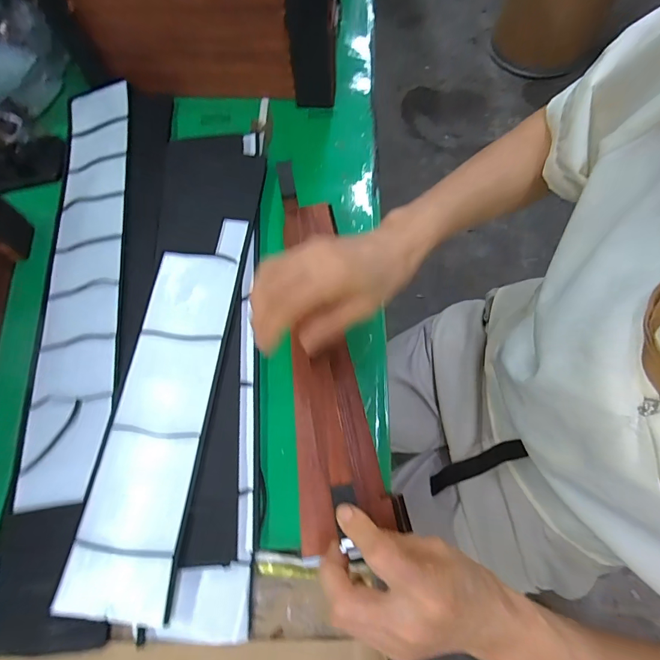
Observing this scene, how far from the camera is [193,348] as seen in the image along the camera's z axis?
381 millimetres

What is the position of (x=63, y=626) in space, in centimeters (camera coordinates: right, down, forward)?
(-21.2, 23.7, 28.6)

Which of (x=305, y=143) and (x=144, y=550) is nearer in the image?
(x=144, y=550)

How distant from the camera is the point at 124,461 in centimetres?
34.1

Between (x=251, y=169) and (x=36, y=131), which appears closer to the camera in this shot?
(x=251, y=169)

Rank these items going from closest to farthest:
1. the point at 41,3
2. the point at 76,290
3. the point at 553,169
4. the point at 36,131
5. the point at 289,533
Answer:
1. the point at 553,169
2. the point at 289,533
3. the point at 76,290
4. the point at 41,3
5. the point at 36,131

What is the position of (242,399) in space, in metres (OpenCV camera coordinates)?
(-0.087, 0.070, 0.373)

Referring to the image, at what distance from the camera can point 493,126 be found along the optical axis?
56.89 inches

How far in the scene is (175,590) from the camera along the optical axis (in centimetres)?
29.5

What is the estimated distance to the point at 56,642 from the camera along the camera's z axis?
284 mm

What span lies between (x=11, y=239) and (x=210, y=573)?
43.8cm

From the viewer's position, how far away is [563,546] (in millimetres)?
389

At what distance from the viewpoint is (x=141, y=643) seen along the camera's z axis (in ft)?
0.939

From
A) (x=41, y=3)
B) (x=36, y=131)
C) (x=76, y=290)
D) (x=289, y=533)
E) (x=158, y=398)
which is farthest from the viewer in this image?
(x=36, y=131)

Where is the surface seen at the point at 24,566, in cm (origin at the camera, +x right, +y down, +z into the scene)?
(-26.3, 20.5, 31.2)

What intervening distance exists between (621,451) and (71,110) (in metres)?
0.734

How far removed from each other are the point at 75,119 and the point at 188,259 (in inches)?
12.52

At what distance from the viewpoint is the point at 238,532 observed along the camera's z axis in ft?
1.062

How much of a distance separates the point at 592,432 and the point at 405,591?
135mm

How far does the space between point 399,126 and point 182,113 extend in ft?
3.537

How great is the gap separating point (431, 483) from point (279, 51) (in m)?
0.578

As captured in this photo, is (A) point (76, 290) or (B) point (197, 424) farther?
(A) point (76, 290)

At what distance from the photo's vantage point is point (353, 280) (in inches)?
10.11
